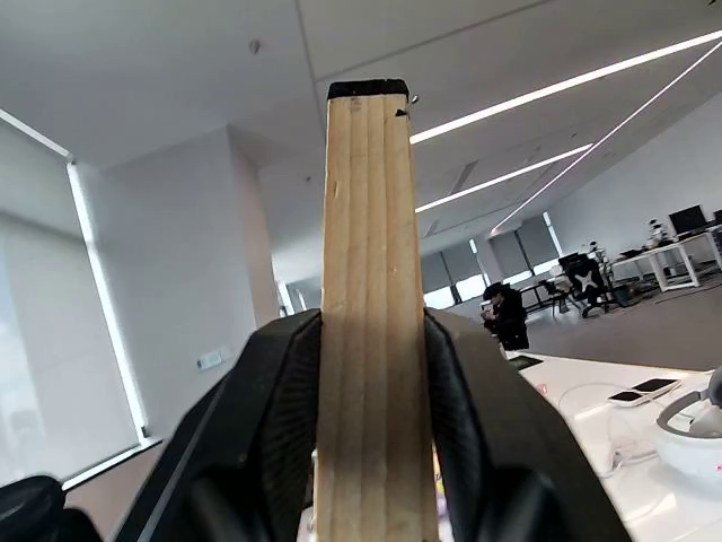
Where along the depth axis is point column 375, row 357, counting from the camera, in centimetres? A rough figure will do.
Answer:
9 cm
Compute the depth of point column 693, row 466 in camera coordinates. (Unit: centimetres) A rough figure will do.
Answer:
49 cm
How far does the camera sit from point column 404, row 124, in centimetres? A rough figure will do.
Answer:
12 cm
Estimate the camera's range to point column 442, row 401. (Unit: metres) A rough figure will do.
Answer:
0.07 m
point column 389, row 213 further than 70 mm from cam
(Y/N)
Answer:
Y
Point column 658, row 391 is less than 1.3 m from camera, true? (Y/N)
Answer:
Y
